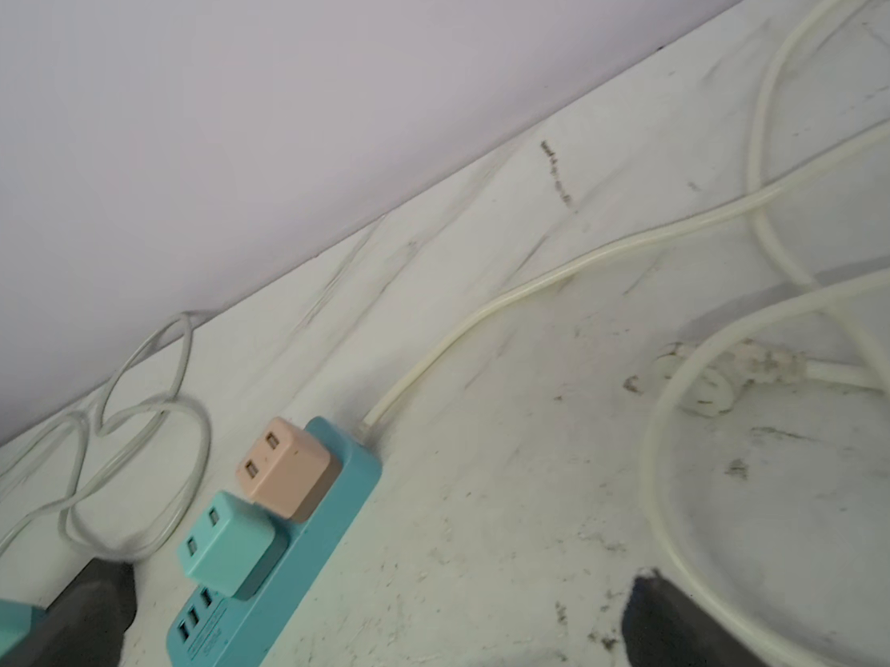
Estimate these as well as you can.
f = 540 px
gripper lateral delta to the teal plug at pixel (4, 621): Left: 25.6 cm.
Tool tip up/down in camera frame to the teal plug at pixel (4, 621): Down.
the teal plug at pixel (4, 621) ahead of fingertips along the gripper's axis: 19.0 cm.
